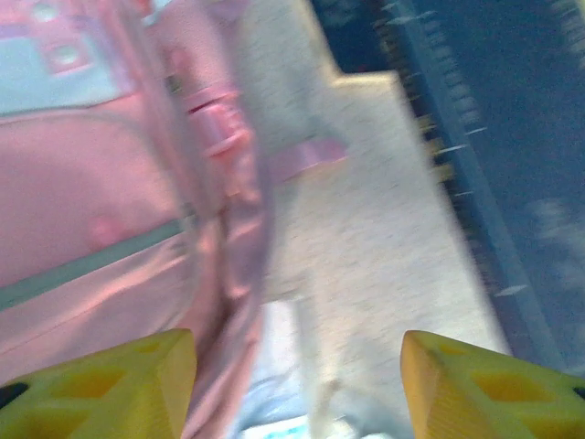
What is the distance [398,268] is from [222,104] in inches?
8.62

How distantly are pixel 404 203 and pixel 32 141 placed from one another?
31.6cm

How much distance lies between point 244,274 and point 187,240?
0.038 m

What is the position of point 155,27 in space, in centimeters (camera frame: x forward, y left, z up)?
(25.6, 9.9, 13.9)

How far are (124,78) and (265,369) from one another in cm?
22.7

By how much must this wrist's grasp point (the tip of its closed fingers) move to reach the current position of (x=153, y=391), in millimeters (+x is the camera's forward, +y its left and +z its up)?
(-25, 28, 1)

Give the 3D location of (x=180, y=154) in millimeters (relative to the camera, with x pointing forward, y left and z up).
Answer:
(230, 73, 42)

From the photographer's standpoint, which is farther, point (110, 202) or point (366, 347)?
point (366, 347)

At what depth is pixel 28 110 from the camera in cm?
20.7

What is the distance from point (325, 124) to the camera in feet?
1.181

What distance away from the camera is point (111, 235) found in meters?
0.189

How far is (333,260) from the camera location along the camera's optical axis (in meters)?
0.319

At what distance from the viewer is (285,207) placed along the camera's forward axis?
31.6 cm

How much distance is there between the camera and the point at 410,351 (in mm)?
87

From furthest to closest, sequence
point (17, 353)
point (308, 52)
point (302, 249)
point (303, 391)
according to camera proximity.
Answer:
point (308, 52) → point (302, 249) → point (303, 391) → point (17, 353)

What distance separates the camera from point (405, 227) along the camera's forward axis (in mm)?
362

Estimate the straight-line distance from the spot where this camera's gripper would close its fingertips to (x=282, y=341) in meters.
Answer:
0.194

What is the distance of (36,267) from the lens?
0.567 ft

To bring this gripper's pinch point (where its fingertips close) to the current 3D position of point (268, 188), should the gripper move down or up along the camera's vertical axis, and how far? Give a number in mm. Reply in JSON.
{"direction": "up", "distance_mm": 55}

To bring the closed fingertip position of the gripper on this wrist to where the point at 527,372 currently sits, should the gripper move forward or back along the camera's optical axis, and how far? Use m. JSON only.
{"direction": "back", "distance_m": 0.025}

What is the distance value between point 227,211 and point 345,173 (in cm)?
15.0

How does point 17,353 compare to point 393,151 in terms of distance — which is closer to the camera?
point 17,353

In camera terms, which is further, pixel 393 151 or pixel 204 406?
pixel 393 151

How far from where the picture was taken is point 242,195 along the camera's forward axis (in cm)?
24.4

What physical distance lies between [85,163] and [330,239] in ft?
0.662

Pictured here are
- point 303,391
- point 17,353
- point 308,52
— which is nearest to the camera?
point 17,353

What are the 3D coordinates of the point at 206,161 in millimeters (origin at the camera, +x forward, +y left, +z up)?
(245, 59, 40)
